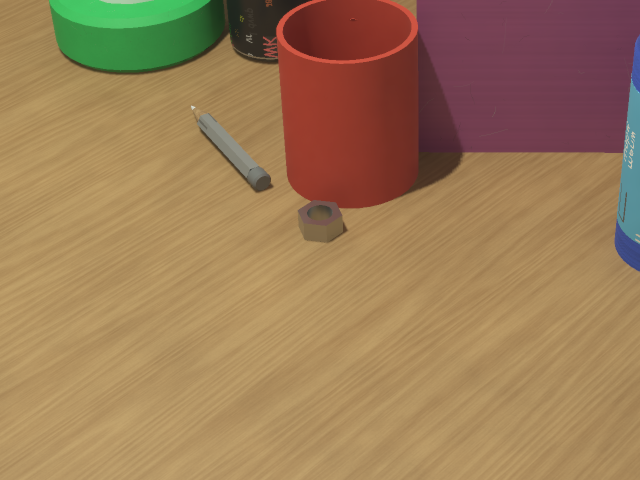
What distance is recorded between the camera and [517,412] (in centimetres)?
55.7

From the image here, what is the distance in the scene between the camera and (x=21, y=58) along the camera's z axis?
80.9cm

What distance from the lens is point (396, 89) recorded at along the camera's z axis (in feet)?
2.106

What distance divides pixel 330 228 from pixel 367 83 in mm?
71

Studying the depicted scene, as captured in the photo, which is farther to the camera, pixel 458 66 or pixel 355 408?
pixel 458 66

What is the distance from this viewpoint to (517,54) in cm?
67.1

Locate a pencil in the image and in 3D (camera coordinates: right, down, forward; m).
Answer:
(232, 150), at (-0.045, -0.046, 0.703)

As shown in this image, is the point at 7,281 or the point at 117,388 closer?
the point at 117,388

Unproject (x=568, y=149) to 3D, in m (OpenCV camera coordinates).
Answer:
(0.128, -0.046, 0.702)

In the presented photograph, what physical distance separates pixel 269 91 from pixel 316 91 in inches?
5.19

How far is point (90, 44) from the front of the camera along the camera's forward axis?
2.557ft

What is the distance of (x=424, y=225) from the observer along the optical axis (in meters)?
0.660

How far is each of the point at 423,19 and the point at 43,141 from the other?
0.218m

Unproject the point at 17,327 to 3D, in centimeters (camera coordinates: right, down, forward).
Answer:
(-13.6, 3.9, 61.4)

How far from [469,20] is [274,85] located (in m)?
0.148

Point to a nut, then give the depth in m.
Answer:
(320, 221), 0.649 m

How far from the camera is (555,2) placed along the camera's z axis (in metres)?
0.652

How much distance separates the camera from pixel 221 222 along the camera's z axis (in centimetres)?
67.0

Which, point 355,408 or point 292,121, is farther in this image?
point 292,121
